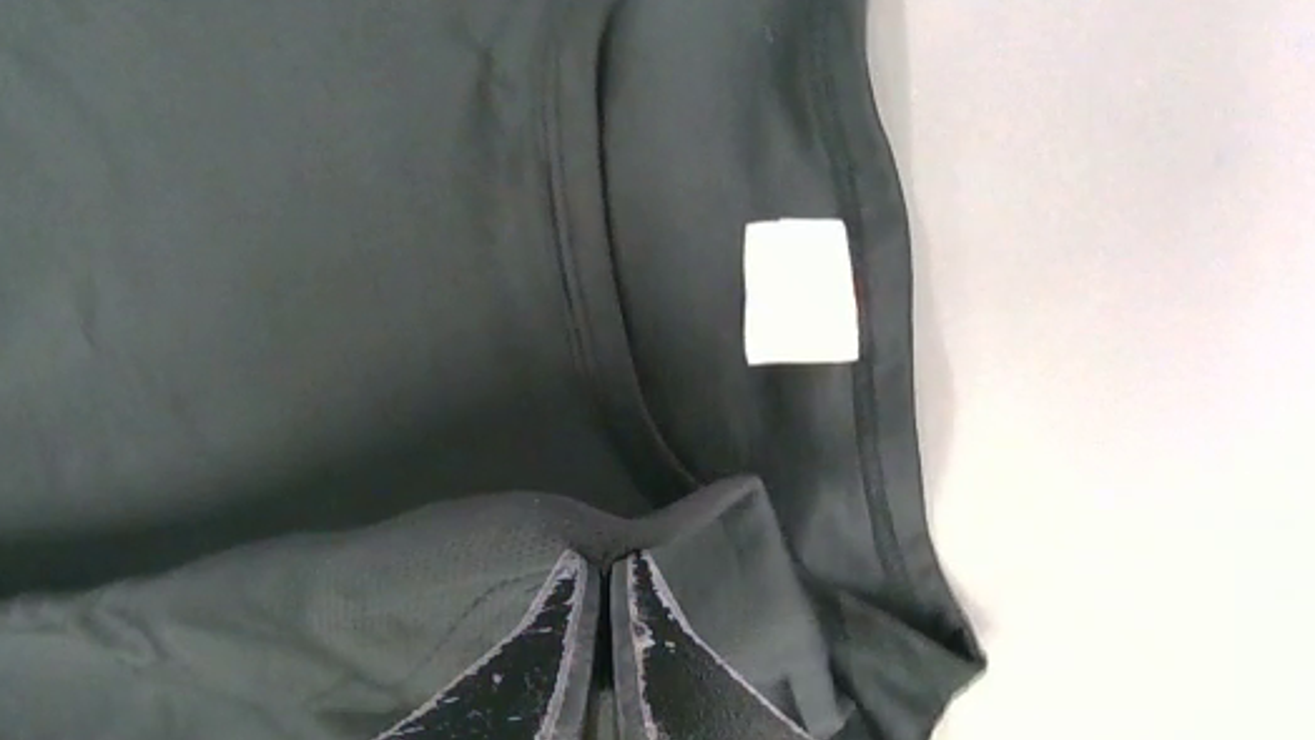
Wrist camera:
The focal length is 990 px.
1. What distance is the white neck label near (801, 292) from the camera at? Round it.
23 cm.
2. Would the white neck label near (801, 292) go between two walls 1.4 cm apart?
No.
